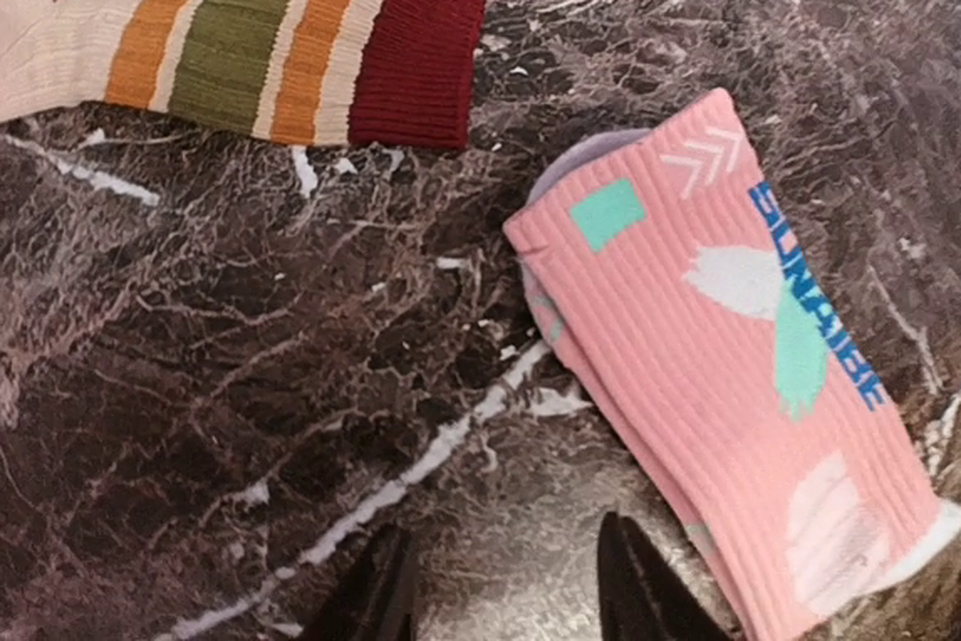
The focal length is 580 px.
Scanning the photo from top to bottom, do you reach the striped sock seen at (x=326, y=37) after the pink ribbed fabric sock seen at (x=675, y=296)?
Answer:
no
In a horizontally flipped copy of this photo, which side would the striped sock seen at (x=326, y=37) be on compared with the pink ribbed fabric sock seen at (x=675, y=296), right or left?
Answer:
right
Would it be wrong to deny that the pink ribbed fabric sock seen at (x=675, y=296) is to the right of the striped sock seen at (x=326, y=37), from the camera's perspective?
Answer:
yes
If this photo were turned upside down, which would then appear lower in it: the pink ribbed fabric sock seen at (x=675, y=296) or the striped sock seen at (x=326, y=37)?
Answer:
the striped sock
